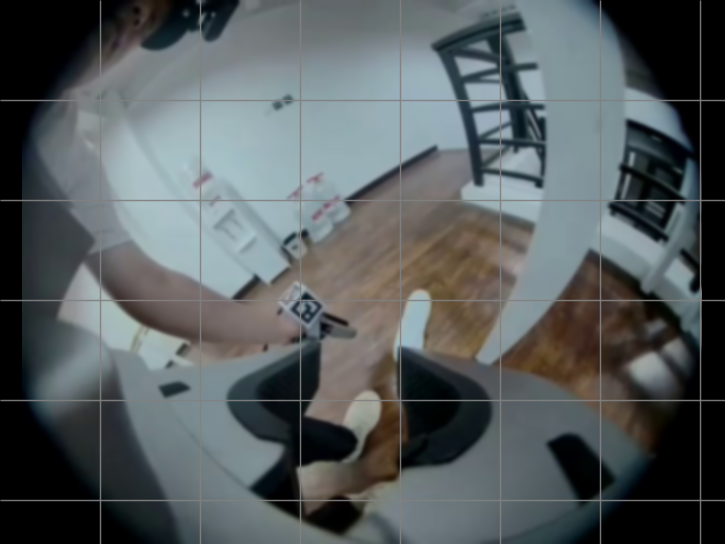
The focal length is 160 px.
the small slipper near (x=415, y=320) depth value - 61.3 centimeters
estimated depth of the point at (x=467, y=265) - 69.4 centimeters
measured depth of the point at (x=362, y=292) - 89.5 centimeters
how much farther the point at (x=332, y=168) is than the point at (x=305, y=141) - 26.5 centimeters
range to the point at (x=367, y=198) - 189.7 centimeters
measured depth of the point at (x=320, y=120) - 141.2 centimeters
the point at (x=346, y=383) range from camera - 58.6 centimeters
